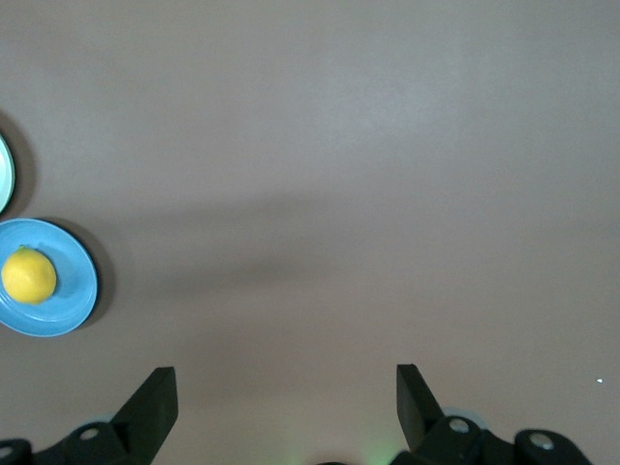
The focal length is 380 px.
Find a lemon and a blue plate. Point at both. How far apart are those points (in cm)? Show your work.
Lemon: pixel (29, 276), depth ≈ 55.6 cm
Blue plate: pixel (75, 291), depth ≈ 60.9 cm
Difference across the image ≈ 4.6 cm
Depth difference = 60.9 - 55.6 = 5.3 cm
Total distance = √(difference across the image² + depth difference²) = √(4.6² + 5.3²) = 7.0 cm
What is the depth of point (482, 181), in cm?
56.1
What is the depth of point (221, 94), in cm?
54.3
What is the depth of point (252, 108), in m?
0.546
